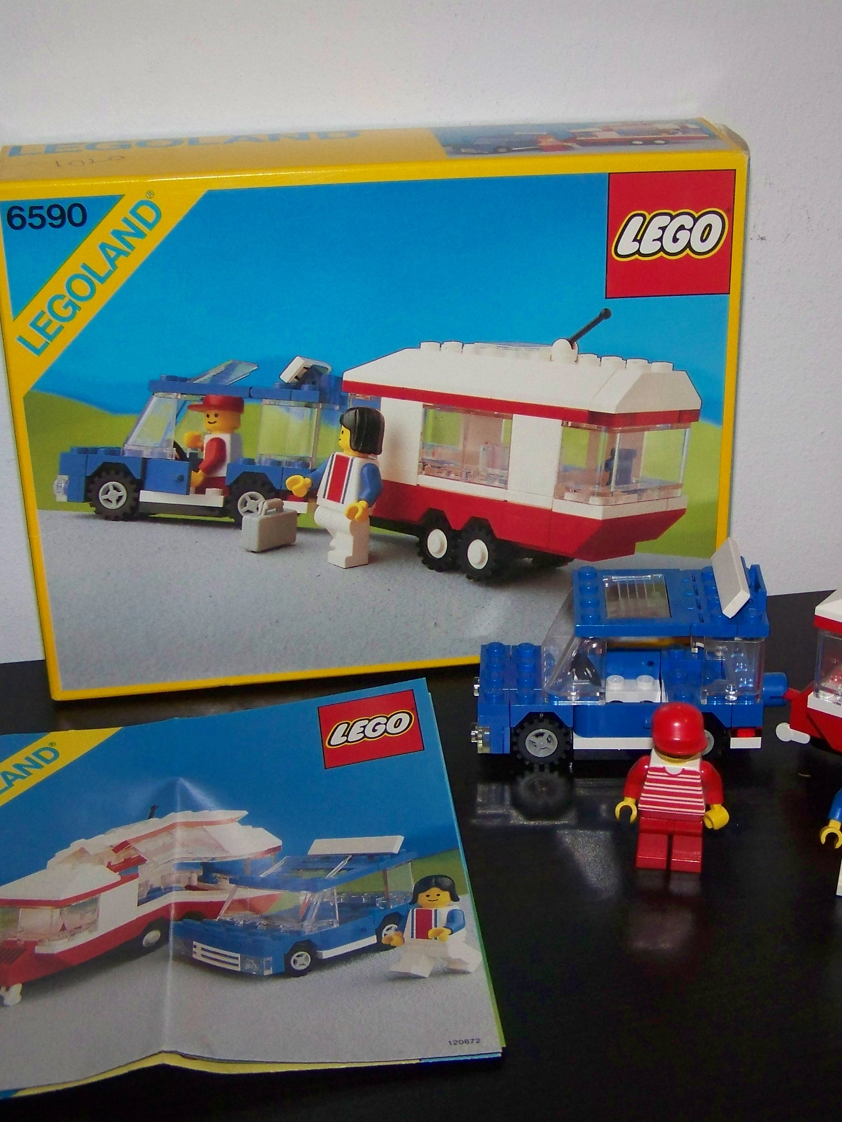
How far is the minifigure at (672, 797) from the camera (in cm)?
37.7
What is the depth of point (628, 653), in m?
0.411
